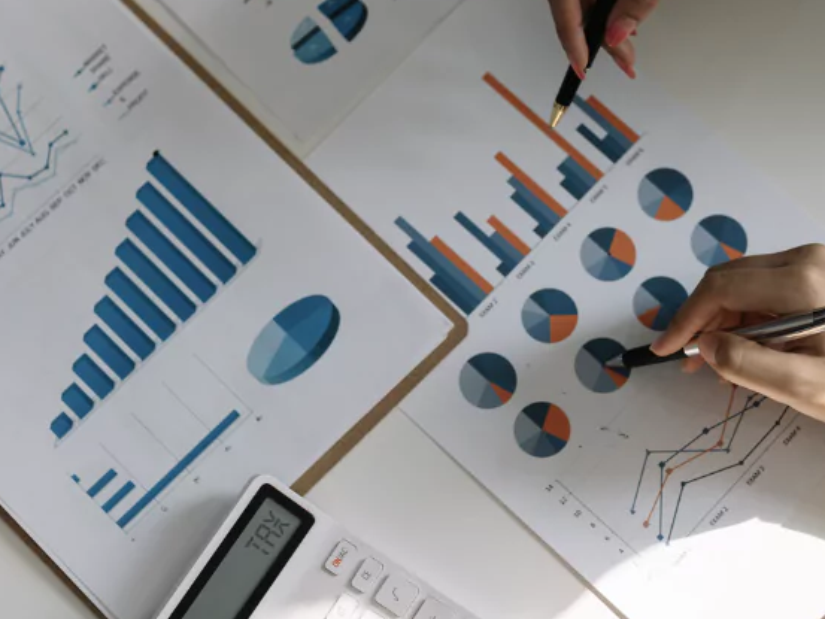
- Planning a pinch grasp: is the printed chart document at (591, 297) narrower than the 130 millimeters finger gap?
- no
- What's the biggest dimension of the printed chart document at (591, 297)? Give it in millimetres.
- approx. 318 millimeters
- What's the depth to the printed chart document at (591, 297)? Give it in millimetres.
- approx. 723 millimeters
